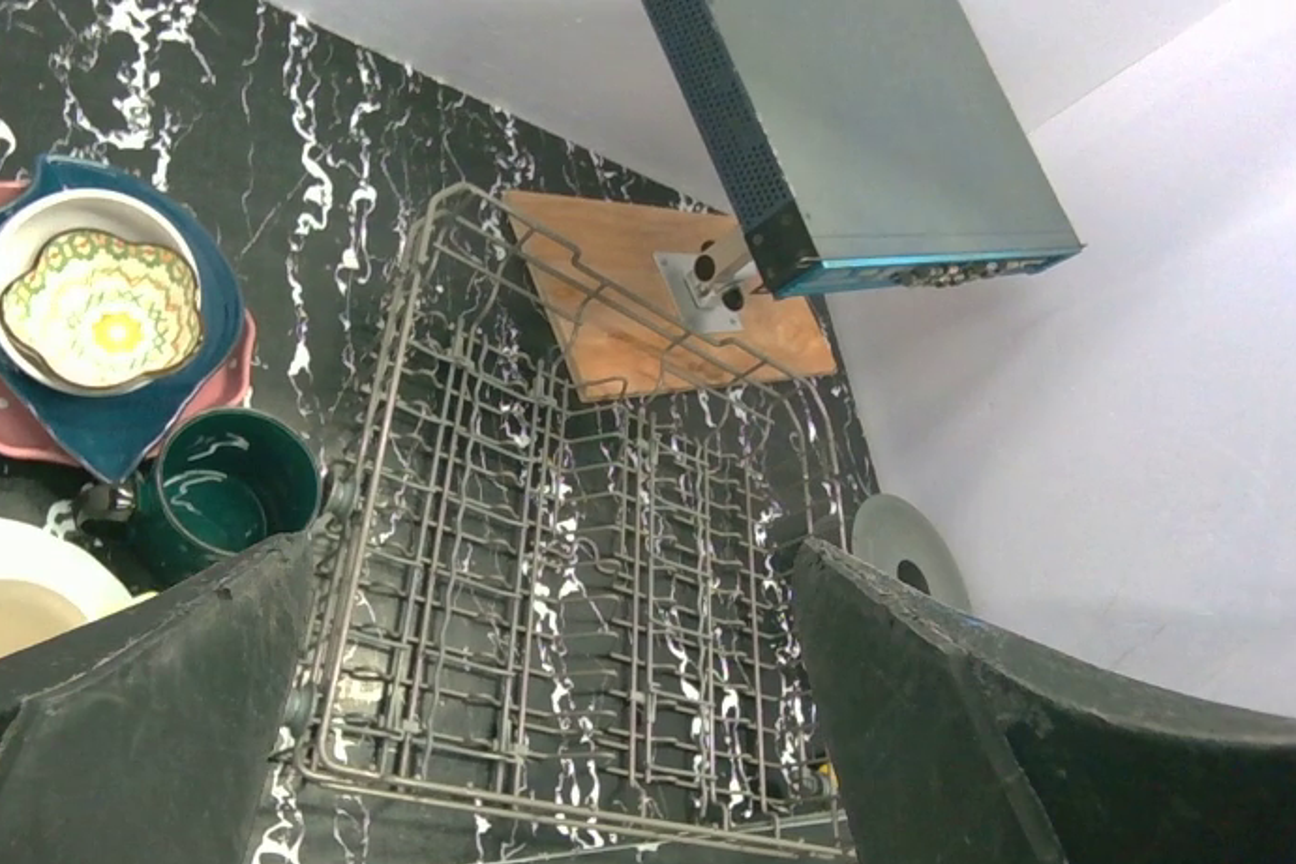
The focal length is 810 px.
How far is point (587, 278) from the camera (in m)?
0.80
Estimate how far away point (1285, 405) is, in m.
0.70
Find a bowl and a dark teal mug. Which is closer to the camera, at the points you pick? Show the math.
Bowl: pixel (70, 310), depth: about 45.3 cm
Dark teal mug: pixel (226, 491), depth: about 50.4 cm
Depths: 45.3 < 50.4
Closer: bowl
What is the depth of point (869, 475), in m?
0.99
